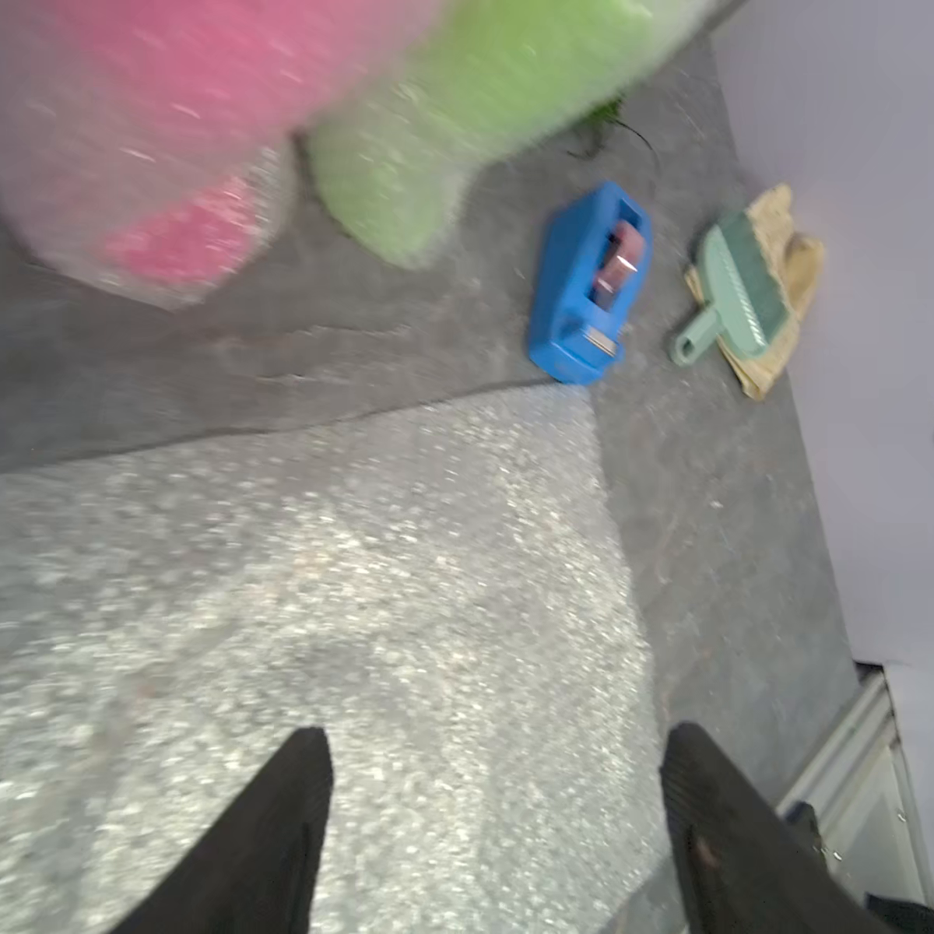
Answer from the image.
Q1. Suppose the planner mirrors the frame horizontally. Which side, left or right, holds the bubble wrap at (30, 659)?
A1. right

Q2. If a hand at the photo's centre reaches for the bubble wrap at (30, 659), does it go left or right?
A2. left

